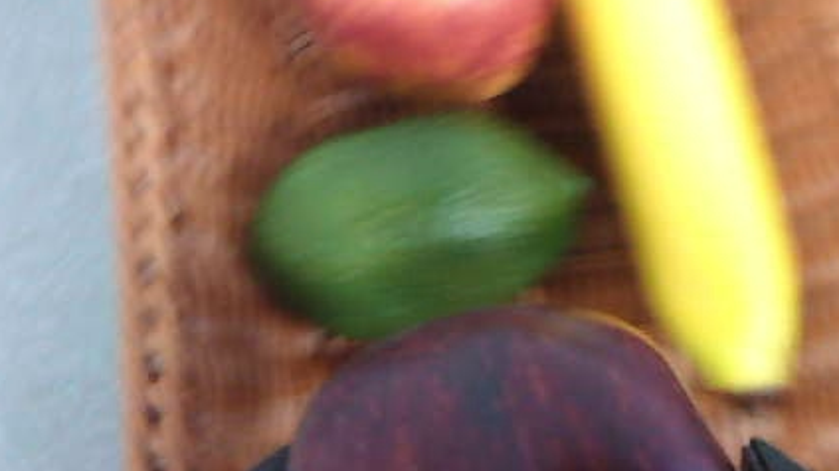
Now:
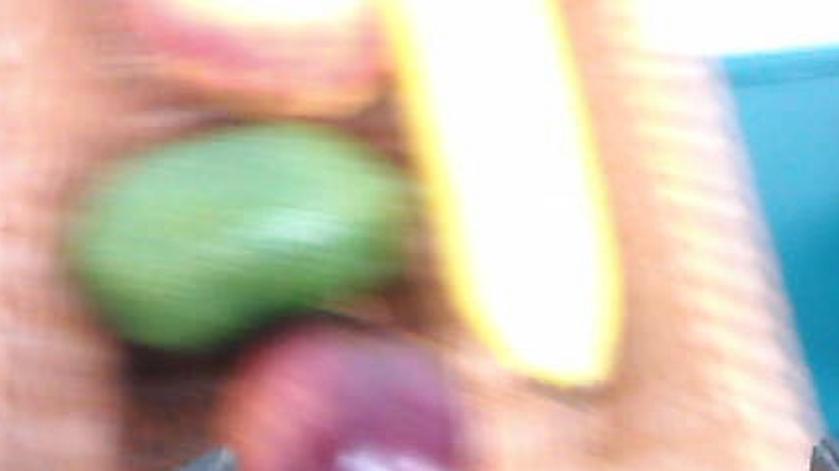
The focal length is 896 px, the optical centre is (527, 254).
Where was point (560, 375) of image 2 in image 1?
[741, 374]
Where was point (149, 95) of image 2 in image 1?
[317, 81]
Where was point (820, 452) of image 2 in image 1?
on the gripper
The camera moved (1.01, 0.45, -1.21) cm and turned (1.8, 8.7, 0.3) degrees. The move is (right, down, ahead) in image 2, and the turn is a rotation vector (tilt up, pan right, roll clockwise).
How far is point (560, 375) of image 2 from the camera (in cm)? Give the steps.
Match in image 1: (741, 374)
Lens distortion: small
With the camera's turn undone = (741, 374) rotated by (-1.8, -8.7, -0.3) degrees = (603, 399)
Disparity in x = 603 - 560 = 43 px
Pixels from centre = 603 - 527 = 76 px
Depth = (focal length × move right - pixels from centre × move ahead) / disparity = (896 × 1.01 - 76 × (-1.21)) / 43 = (904.96 - (-91.96)) / 43 = 996.92 / 43 = 23.2 cm
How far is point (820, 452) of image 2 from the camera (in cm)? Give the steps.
Match in image 1: it moves with the camera, so can't triangulate
Estimated depth ≈ 12.0 cm
